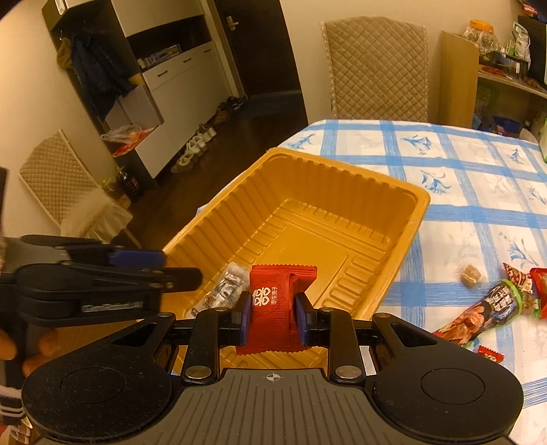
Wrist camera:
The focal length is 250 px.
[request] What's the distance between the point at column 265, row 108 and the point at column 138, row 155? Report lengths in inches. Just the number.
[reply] 56.6
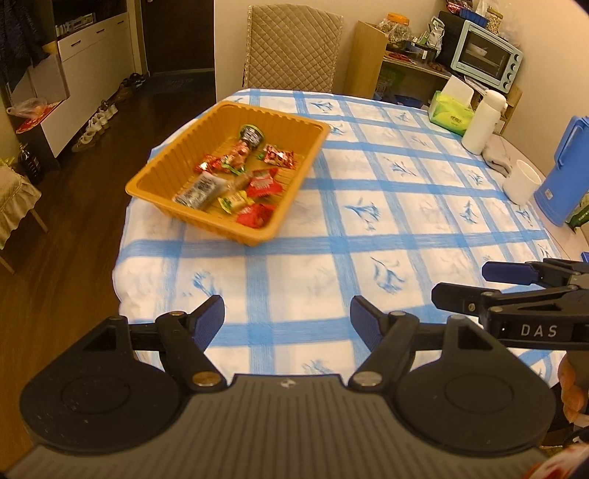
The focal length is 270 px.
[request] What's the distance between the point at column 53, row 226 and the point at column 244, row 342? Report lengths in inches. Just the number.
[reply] 63.6
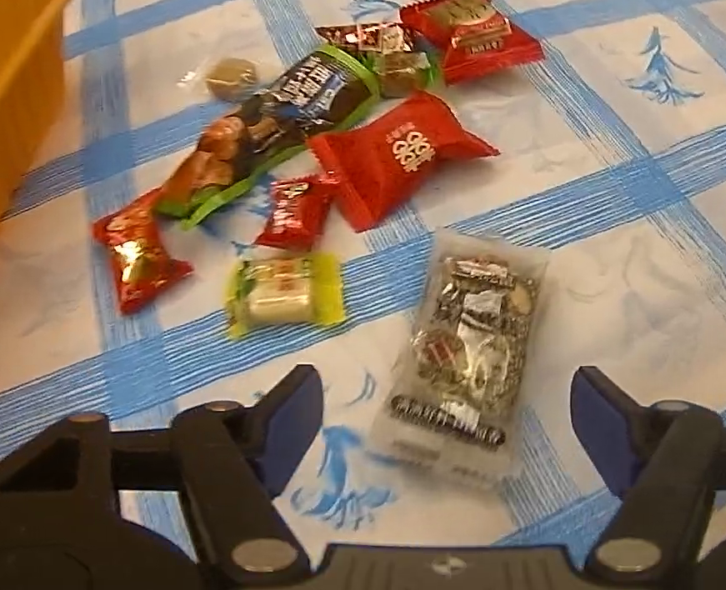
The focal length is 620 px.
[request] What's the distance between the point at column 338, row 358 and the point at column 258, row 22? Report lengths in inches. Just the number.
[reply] 8.3
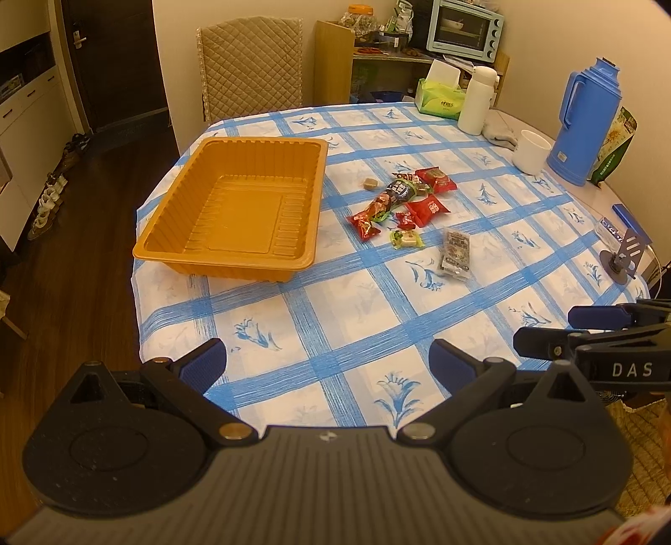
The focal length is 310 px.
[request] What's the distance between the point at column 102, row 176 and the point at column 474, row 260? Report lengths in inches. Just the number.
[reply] 92.8
